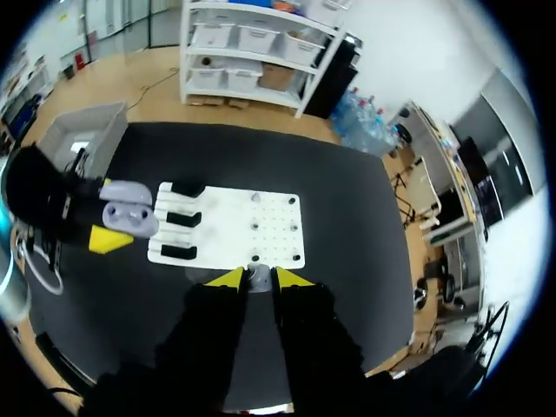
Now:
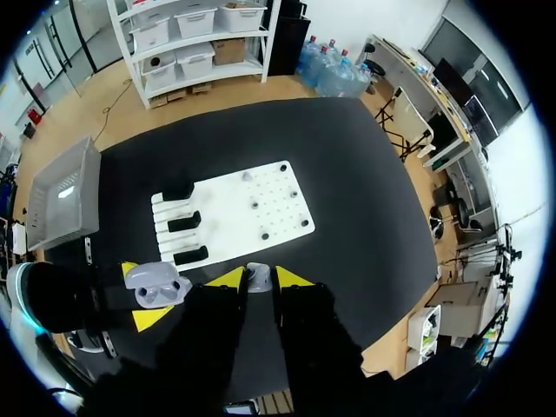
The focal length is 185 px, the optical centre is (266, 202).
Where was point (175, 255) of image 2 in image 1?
[164, 246]
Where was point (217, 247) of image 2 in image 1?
[206, 253]
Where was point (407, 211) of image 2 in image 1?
[396, 275]
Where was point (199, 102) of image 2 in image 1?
[231, 115]
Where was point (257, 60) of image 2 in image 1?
[298, 95]
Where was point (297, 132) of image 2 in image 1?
[314, 172]
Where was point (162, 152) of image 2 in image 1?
[185, 146]
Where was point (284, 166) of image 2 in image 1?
[293, 199]
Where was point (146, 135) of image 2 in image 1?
[176, 125]
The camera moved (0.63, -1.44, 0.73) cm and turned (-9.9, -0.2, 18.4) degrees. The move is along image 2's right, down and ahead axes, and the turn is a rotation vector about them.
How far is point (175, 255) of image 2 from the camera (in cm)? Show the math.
Same point in image 1: (164, 246)
Lens distortion: too large to triangulate
Depth ≈ 27.3 cm
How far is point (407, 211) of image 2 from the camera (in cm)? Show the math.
Same point in image 1: (396, 275)
Lens distortion: too large to triangulate
Depth ≈ 40.4 cm
